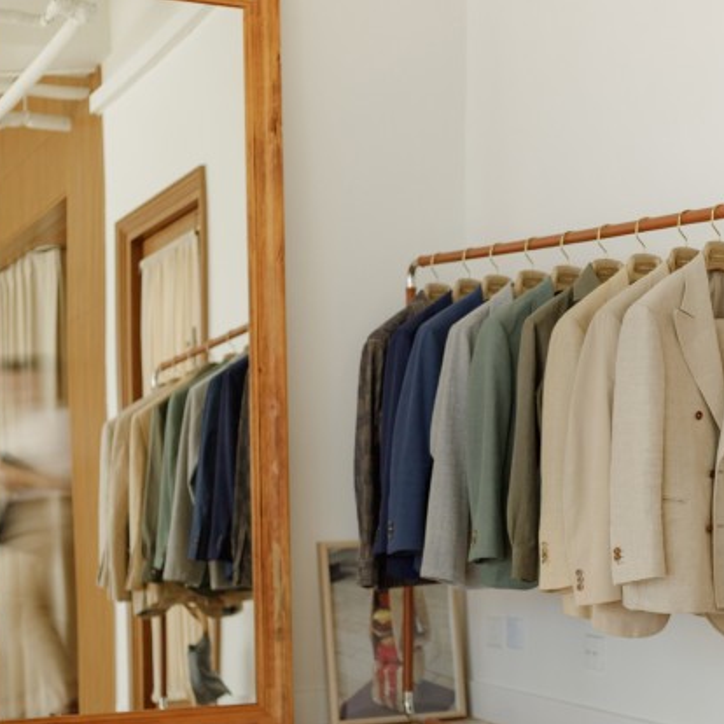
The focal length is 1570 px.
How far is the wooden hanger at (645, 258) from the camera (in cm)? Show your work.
Edges: (636, 219), (643, 277)
Physical size ≈ 14.9 cm
Size in the image = √((643 - 636)² + (277 - 219)²) = 58 px
Depth = focal length · physical size / size in the image = 1570 · 14.9 / 58 = 403.3 cm
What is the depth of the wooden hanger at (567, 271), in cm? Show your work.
Edges: (569, 232), (564, 291)
Physical size ≈ 15.7 cm
Size in the image = √((569 - 564)² + (291 - 232)²) = 59 px
Depth = focal length · physical size / size in the image = 1570 · 15.7 / 59 = 417.8 cm
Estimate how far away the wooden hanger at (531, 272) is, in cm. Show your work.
Edges: (528, 238), (531, 290)
Physical size ≈ 14.4 cm
Size in the image = √((531 - 528)² + (290 - 238)²) = 52 px
Depth = focal length · physical size / size in the image = 1570 · 14.4 / 52 = 434.8 cm
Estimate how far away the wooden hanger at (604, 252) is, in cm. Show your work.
Edges: (607, 223), (614, 270)
Physical size ≈ 12.5 cm
Size in the image = √((614 - 607)² + (270 - 223)²) = 48 px
Depth = focal length · physical size / size in the image = 1570 · 12.5 / 48 = 408.9 cm
